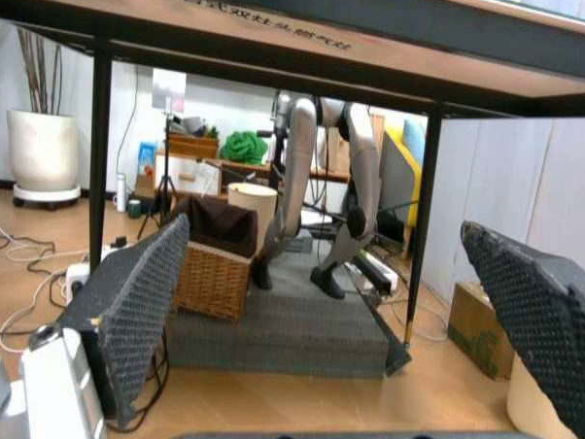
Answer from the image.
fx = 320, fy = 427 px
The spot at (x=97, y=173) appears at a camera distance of 1.00 metres.
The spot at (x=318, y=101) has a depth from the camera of 1.24 metres.
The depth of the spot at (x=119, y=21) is 0.66 metres.
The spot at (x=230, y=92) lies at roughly 2.60 metres from the camera.
